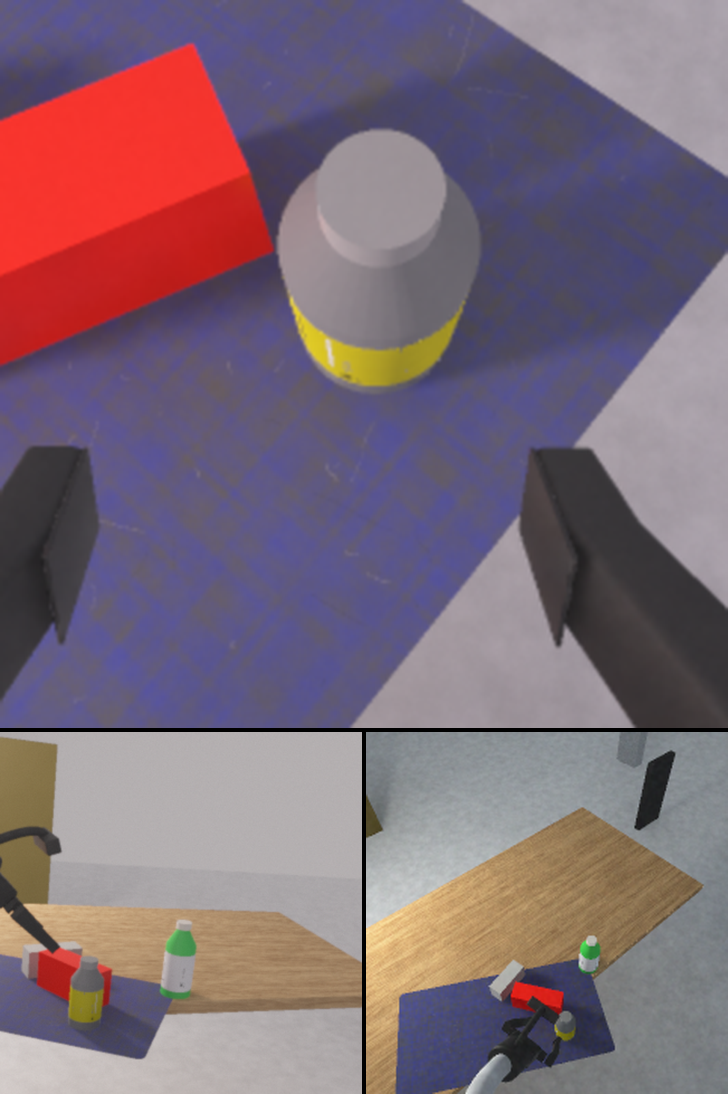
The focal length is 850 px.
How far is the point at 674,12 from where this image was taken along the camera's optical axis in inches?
42.95

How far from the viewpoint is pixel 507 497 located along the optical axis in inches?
11.65

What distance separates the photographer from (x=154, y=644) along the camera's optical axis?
0.937ft

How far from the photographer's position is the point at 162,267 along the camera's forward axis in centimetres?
28.3

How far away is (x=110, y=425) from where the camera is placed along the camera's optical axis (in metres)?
0.30

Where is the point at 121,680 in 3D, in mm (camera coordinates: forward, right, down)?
(283, -80, 103)

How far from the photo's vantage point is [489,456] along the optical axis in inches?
11.76

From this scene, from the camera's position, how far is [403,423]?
301 mm

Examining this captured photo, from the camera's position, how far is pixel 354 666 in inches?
11.21

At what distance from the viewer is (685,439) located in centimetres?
98.0
